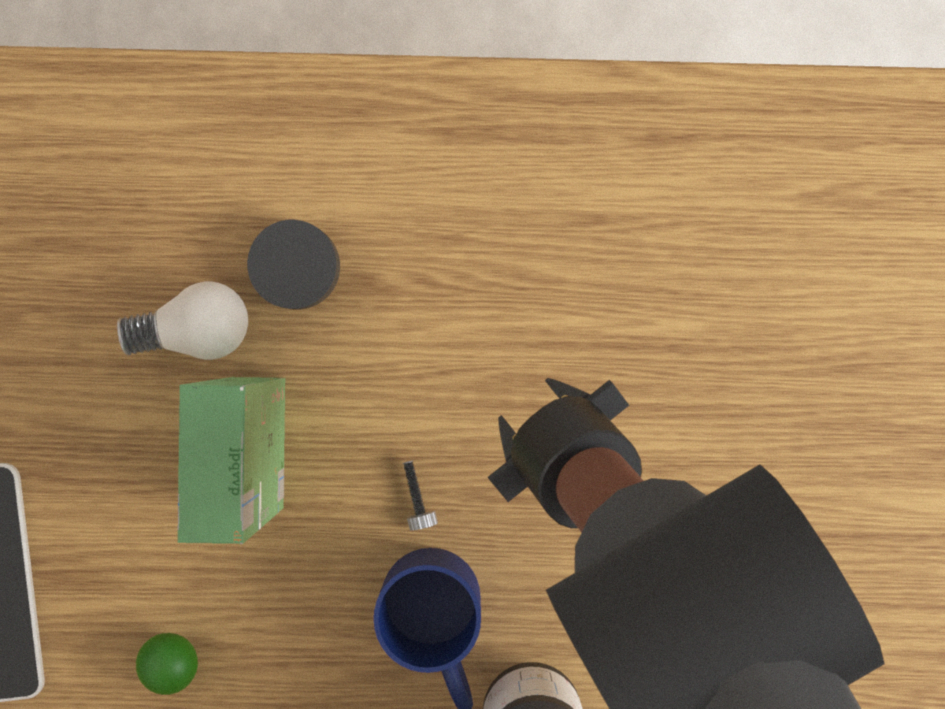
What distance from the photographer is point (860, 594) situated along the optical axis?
0.963 meters

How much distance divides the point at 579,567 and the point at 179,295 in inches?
14.73

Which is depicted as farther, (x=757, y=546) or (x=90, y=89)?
(x=90, y=89)

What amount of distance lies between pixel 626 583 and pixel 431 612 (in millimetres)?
378

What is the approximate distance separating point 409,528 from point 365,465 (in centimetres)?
5.2

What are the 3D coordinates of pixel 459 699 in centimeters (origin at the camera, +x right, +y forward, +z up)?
(-0.8, 89.8, -21.4)

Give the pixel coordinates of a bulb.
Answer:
(189, 324)

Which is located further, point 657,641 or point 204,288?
point 204,288

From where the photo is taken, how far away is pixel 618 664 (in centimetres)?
58.2

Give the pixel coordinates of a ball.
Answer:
(166,663)

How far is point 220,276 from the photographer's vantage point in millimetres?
961

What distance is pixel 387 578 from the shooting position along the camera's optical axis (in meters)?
0.911

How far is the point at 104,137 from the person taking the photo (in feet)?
3.149

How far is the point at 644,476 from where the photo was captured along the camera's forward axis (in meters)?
0.962

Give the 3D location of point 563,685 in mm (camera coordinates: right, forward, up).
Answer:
(58, 920, -211)

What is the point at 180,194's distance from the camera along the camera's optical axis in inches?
37.80

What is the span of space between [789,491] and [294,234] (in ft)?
1.208

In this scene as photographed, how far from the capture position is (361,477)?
0.962 metres
